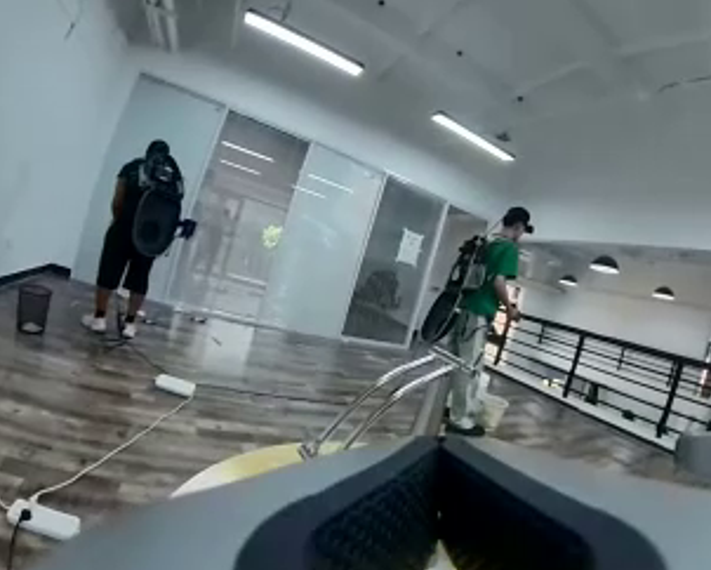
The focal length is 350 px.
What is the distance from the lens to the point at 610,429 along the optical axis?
3192mm

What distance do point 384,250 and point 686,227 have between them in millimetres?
3914

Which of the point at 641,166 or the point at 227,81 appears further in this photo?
the point at 227,81

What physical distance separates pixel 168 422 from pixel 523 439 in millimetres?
2601

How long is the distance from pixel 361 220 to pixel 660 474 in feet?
14.77

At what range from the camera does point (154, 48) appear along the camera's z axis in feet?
12.32

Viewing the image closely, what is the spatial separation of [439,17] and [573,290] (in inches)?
209.25

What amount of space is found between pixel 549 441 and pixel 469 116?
178.05 inches

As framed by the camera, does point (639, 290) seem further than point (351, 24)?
Yes

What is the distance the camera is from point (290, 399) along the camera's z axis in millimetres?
2592

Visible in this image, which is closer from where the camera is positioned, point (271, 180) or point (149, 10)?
point (149, 10)

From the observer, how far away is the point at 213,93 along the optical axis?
4083mm

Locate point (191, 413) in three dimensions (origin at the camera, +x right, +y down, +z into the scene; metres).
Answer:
(-0.949, 0.731, 1.985)

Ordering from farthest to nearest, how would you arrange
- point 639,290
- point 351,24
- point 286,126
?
point 639,290 → point 286,126 → point 351,24

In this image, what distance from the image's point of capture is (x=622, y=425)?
10.510 ft

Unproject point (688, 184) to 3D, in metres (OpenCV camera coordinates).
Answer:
(3.677, -1.098, 2.789)

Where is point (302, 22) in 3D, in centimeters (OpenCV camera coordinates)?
(-80.3, -326.7, 388.5)

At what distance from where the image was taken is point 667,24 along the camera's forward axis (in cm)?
191.6

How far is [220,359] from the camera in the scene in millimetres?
2981

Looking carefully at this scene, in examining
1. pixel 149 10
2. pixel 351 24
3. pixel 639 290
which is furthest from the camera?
pixel 639 290

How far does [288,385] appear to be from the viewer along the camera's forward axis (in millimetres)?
2868

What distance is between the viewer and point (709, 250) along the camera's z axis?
2555 millimetres

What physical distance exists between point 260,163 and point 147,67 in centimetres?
188.5
